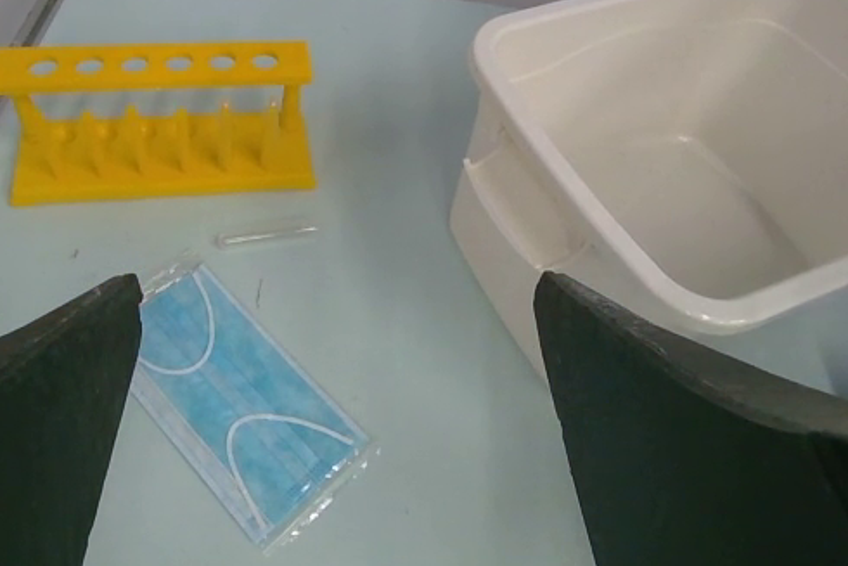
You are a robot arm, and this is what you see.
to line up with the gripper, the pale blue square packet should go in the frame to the right.
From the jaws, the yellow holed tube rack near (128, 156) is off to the left as seen in the photo.
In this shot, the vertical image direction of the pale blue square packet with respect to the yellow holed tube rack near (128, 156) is down.
